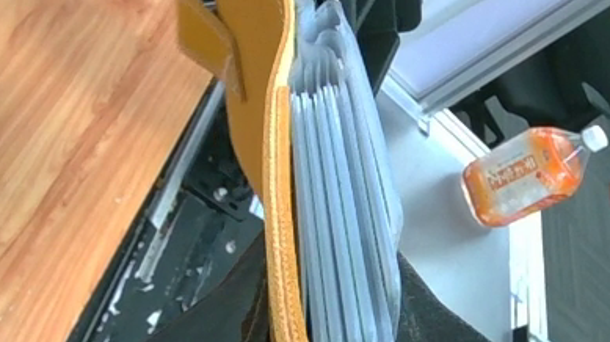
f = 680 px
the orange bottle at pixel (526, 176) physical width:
10.0cm
